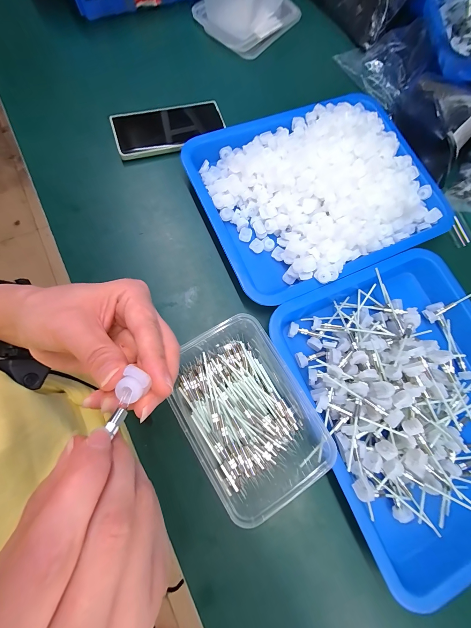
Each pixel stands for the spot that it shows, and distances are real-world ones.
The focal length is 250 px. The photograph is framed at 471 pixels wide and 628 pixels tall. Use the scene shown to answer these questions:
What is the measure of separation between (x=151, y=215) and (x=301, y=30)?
45.2cm

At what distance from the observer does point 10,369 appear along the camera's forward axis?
0.215m

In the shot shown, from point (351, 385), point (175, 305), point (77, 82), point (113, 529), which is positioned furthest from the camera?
point (77, 82)

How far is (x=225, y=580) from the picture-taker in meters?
0.253

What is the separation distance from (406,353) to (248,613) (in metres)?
0.317

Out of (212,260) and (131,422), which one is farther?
(212,260)

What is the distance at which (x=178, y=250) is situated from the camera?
1.099 feet

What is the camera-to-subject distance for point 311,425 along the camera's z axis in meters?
0.266

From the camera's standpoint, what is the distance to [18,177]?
3.313 ft

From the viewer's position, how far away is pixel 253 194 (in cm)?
32.9

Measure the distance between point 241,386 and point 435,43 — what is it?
607 millimetres

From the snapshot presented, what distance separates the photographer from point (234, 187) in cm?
32.7

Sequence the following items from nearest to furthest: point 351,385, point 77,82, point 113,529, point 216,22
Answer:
point 113,529 < point 351,385 < point 77,82 < point 216,22

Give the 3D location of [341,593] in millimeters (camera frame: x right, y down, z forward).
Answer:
(112, 298, 261)

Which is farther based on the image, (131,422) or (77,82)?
(77,82)

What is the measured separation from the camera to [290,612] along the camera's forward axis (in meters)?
0.260

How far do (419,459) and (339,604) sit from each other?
0.181 m

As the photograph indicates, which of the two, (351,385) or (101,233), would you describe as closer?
(351,385)

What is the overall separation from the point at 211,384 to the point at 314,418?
11.7 centimetres

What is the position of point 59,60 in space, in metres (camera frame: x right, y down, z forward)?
(-0.268, -0.387, 0.375)

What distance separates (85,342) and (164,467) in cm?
20.2

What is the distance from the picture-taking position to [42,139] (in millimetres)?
357

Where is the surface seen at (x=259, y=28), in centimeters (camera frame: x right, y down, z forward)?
(4.0, -48.3, 41.5)
